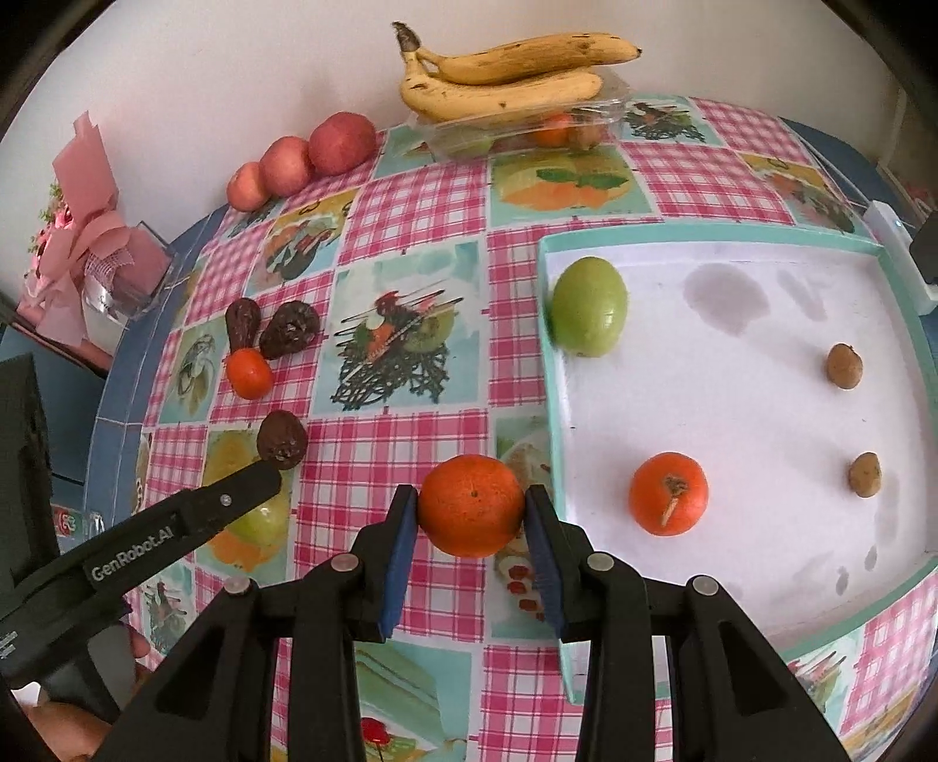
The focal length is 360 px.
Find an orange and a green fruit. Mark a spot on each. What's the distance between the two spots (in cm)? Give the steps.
Orange: at (470, 503), depth ≈ 10.5 cm
Green fruit: at (591, 297), depth ≈ 15.3 cm
Difference across the image ≈ 9.6 cm
Depth difference = 15.3 − 10.5 = 4.8 cm
Distance = √(difference across the image² + depth difference²) = √(9.6² + 4.8²) = 10.7 cm
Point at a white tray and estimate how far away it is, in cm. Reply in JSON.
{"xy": [737, 313], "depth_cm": 16.0}
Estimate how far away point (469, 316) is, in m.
0.214
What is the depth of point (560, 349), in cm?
17.7
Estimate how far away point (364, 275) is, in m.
0.249
